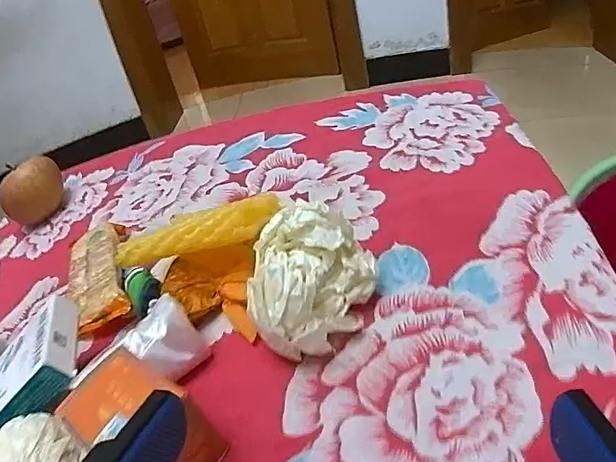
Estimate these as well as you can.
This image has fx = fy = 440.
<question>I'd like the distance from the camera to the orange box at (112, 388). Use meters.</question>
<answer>0.142 m</answer>
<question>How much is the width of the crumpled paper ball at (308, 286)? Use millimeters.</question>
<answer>61 mm</answer>
